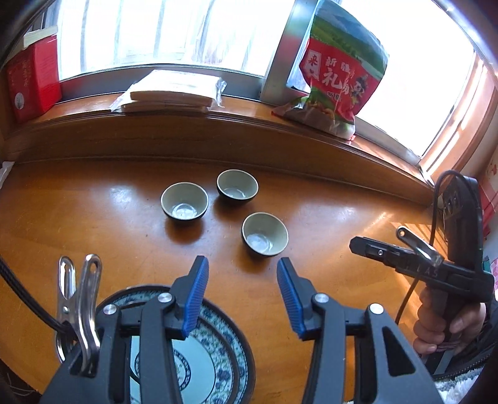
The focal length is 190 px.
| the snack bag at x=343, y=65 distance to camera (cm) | 22.8 |
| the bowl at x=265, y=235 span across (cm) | 6.2 |
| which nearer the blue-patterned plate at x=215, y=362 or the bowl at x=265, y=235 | blue-patterned plate |
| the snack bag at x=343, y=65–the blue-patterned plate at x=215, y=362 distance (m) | 0.464 |
